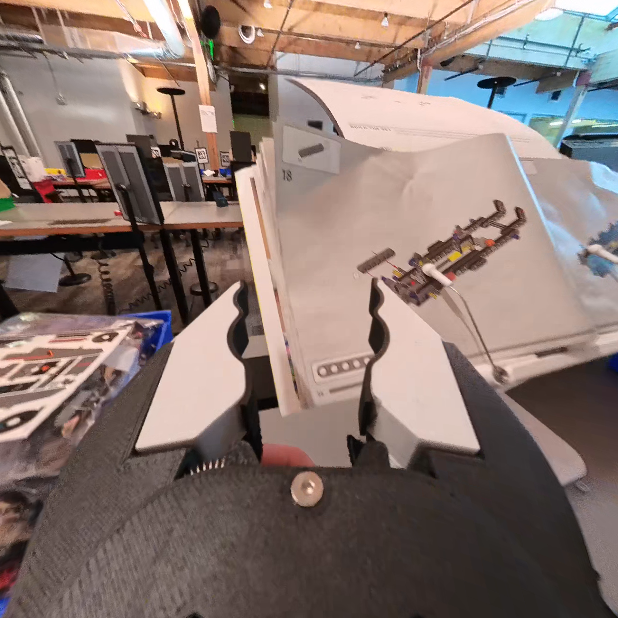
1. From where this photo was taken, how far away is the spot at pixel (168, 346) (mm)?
89 mm
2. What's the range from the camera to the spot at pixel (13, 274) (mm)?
1825 mm
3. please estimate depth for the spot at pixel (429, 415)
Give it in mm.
66 mm
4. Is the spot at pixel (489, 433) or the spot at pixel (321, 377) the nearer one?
The spot at pixel (489, 433)
